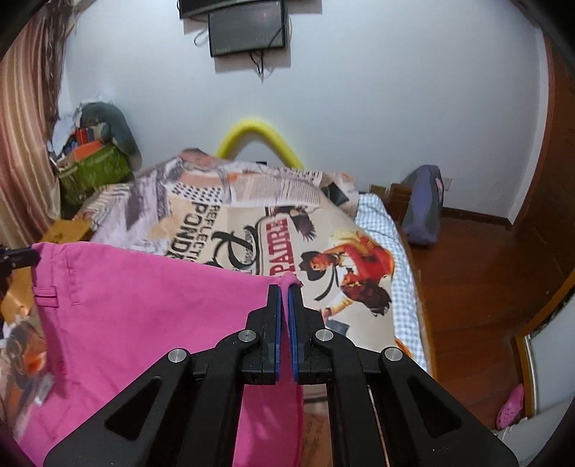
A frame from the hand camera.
> Tell me how far into the scene pixel x=296, y=126 sits, measured from the camera. [centimeters]
112.9 centimeters
> In terms of distance to the camera, which is greater: pixel x=365, y=194 or pixel x=271, y=139?
pixel x=271, y=139
> How do pixel x=132, y=202 and pixel x=341, y=144 compare, which is closer to the camera?
pixel x=132, y=202
> How far does the camera sit from pixel x=257, y=258 in centimeters?
35.7 centimeters
> distance from camera to pixel x=371, y=346 in centimeters?
23.3 centimeters
> Between pixel x=365, y=194 and pixel x=257, y=258, what's the distance in centimeters?
44.5 centimeters
> Estimate the real-world distance between pixel x=296, y=126 and pixel x=371, y=346. [centimeters]
117.1 centimeters
> Could you work out the distance between pixel x=341, y=144 and pixel x=271, y=139 in centimeters?
39.8 centimeters
